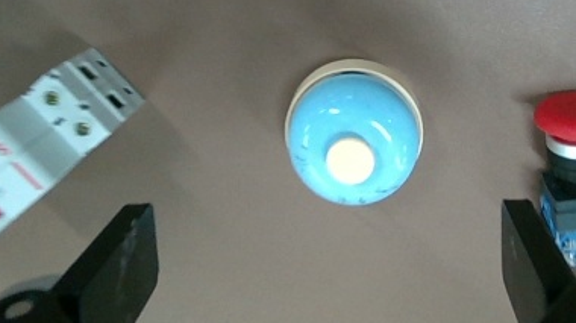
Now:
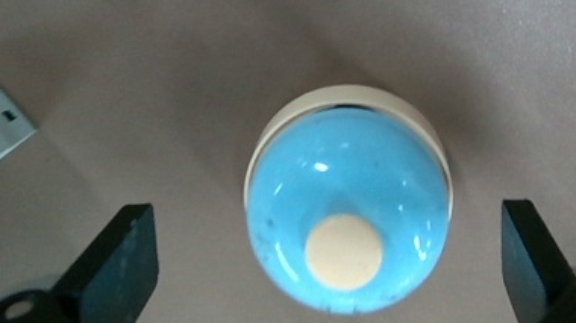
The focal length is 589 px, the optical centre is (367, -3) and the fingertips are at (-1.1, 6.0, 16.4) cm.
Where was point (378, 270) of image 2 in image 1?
[372, 172]
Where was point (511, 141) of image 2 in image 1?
[462, 92]
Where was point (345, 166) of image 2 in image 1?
[350, 110]
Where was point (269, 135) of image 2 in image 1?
[300, 94]
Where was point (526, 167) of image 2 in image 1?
[474, 109]
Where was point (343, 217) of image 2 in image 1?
[349, 140]
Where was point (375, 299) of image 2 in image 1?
[373, 192]
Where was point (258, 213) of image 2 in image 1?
[295, 143]
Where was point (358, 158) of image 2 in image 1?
[358, 105]
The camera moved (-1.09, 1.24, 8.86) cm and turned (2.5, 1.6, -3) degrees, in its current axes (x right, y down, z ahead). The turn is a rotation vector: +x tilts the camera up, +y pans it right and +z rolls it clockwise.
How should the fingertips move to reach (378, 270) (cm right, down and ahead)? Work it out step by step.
In image 1: (372, 172)
Lens distortion: small
With the camera's turn undone = (372, 172) rotated by (-2.5, -1.6, 3) degrees = (346, 200)
Parallax in y = 200 - 270 = -70 px
Pixels from centre = 200 - (-3) = 203 px
Depth = (focal length * move down - pixels from centre * move ahead) / parallax = (589 * 1.24 - 203 * 8.86) / (-70) = (730.36 - 1798.58) / (-70) = -1068.22 / (-70) = 15.3 cm
Right of the camera = (x - centre x) * depth / focal length = (378 - 367) * 15.3 / 589 = 0.3 cm
Down from the camera = (y - centre y) * depth / focal length = (270 - (-3)) * 15.3 / 589 = 7.1 cm
From the fingertips = (right, down, depth) - fingertips = (0.3, 7.1, 15.3) - (-1.1, 6.0, 16.4) = (1.4, 1.1, -1.1) cm
If I closed now, would that point be between the fingertips? maybe
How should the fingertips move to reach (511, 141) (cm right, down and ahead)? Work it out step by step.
In image 1: (462, 92)
Lens distortion: small
With the camera's turn undone = (462, 92) rotated by (-2.5, -1.6, 3) degrees = (440, 123)
Parallax in x = 440 - 511 = -71 px
Pixels from centre = 440 - 367 = 73 px
Depth = (focal length * move right - pixels from centre * move ahead) / parallax = (589 * (-1.09) - 73 * 8.86) / (-71) = (-642.01 - 646.78) / (-71) = -1288.79 / (-71) = 18.2 cm
Right of the camera = (x - centre x) * depth / focal length = (511 - 367) * 18.2 / 589 = 4.4 cm
Down from the camera = (y - centre y) * depth / focal length = (141 - (-3)) * 18.2 / 589 = 4.4 cm
From the fingertips = (right, down, depth) - fingertips = (4.4, 4.4, 18.2) - (-1.1, 6.0, 16.4) = (5.5, -1.6, 1.8) cm
If I closed now, would that point be between the fingertips? no
